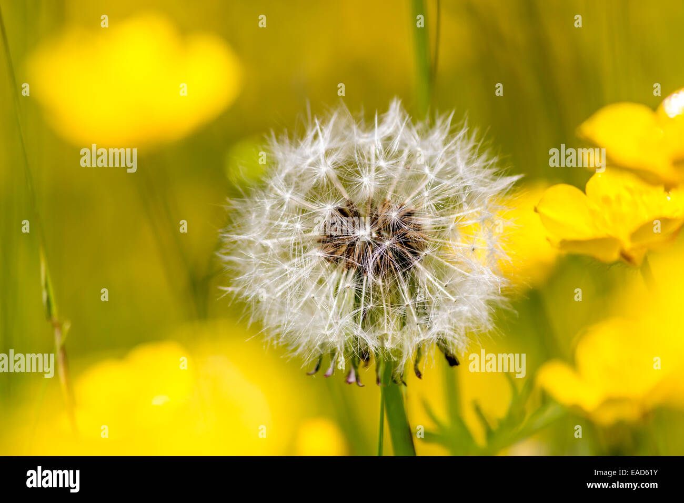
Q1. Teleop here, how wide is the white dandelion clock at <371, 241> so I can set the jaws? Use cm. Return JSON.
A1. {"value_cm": 4.3}

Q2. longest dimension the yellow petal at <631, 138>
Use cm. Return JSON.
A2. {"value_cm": 1.6}

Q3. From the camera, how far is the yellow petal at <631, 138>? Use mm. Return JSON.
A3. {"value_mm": 105}

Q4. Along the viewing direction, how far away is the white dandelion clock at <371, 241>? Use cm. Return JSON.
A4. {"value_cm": 9.4}

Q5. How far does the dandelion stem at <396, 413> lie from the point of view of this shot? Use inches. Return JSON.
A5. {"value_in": 3.7}

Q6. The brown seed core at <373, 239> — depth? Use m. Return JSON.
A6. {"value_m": 0.094}

